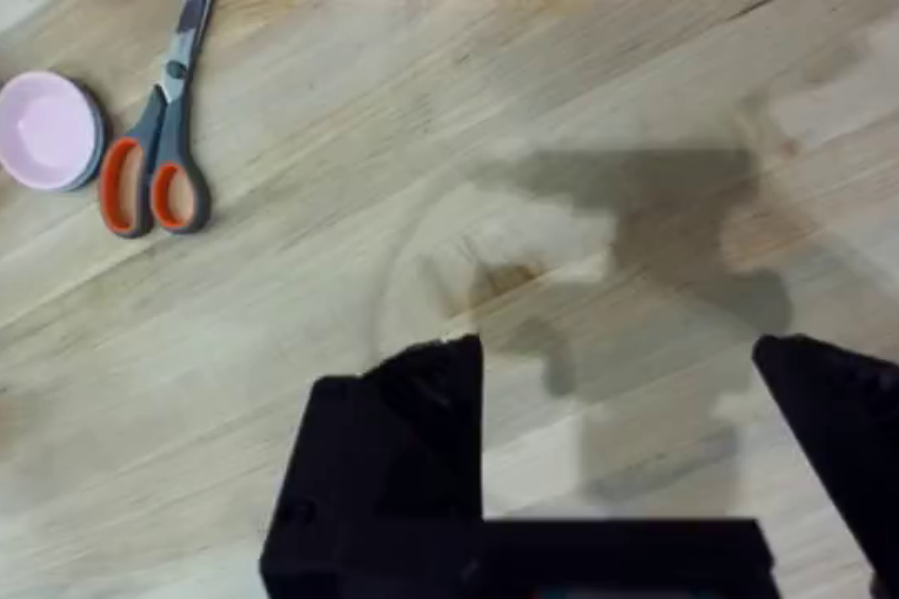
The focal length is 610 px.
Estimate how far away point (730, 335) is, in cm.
37.9
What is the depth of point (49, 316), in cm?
45.0
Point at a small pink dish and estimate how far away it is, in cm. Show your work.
Pixel: (47, 135)
Edges: (47, 72), (47, 190)
Size in pixels = 190 - 72 = 118 px
Physical size ≈ 7.9 cm
Depth = focal length * physical size / size in pixels = 610 * 7.9 / 118 = 40.8 cm
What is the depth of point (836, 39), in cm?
35.2
